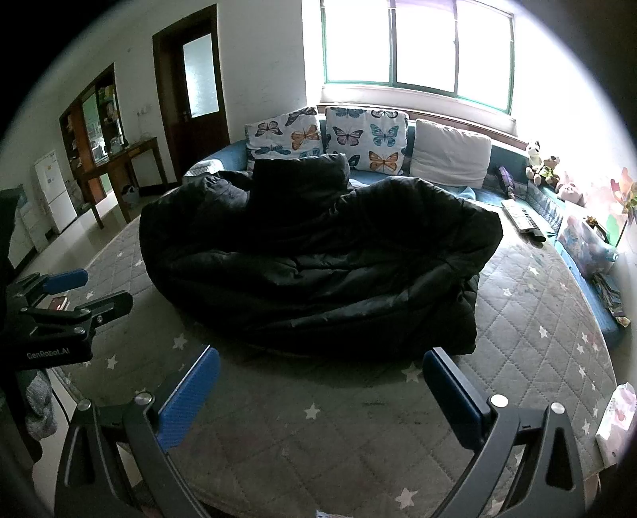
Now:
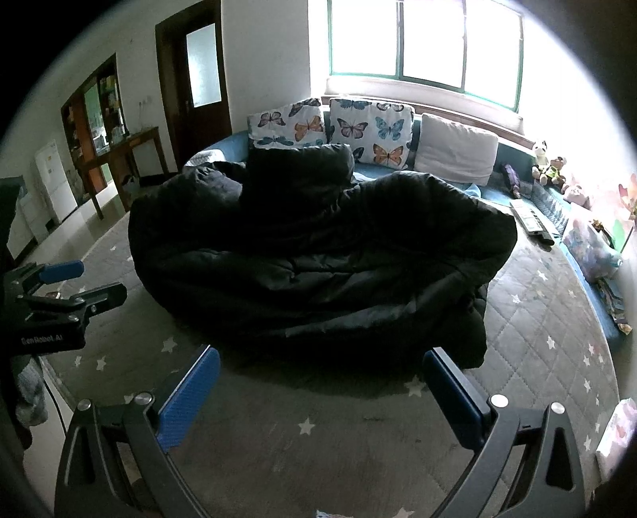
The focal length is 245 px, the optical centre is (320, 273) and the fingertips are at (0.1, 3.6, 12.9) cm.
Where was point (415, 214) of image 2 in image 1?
[408, 215]
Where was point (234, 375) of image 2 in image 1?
[241, 368]
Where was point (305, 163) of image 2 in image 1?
[306, 171]
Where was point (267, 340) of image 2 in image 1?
[272, 333]
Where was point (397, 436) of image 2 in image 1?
[397, 420]
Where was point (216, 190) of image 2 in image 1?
[223, 196]
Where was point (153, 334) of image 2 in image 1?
[161, 333]
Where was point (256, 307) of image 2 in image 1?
[262, 303]
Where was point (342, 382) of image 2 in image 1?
[344, 371]
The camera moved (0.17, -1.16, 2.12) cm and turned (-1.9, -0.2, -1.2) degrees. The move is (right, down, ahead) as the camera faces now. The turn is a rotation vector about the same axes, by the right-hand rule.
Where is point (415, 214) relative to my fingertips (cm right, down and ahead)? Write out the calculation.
In image 1: (408, 215)
Lens distortion: small
With the camera's turn undone = (408, 215) rotated by (1.9, 0.2, 1.2) degrees = (411, 208)
Disparity in y = 208 - 214 = -6 px, too small to triangulate
Depth ≈ 22.3 cm
Right of the camera ≈ 9.3 cm
Down from the camera ≈ -5.9 cm
Offset = (right, down, depth) - fingertips = (9.3, -5.9, 22.3) - (0.1, 3.6, 12.9) = (9.2, -9.5, 9.4) cm
Between the fingers? no
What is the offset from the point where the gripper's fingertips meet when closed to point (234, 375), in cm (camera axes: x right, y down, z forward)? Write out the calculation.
In image 1: (241, 368)
Lens distortion: too large to triangulate
Depth ≈ 21.8 cm
Right of the camera ≈ -8.6 cm
Down from the camera ≈ 10.1 cm
Offset = (right, down, depth) - fingertips = (-8.6, 10.1, 21.8) - (0.1, 3.6, 12.9) = (-8.7, 6.5, 8.9) cm
Between the fingers? no
